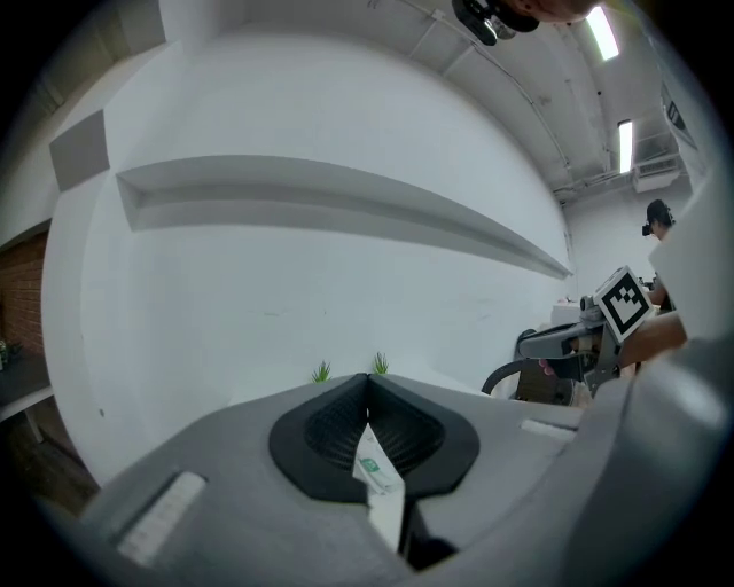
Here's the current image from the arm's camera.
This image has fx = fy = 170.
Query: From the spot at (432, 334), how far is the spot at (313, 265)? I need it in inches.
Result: 23.4in
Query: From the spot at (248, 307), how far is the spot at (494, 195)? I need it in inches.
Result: 53.0in
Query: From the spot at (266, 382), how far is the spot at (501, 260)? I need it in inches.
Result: 60.6in
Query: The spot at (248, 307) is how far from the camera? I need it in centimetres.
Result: 48.2cm
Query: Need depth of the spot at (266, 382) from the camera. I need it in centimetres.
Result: 48.2cm
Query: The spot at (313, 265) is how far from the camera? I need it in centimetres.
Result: 57.1cm
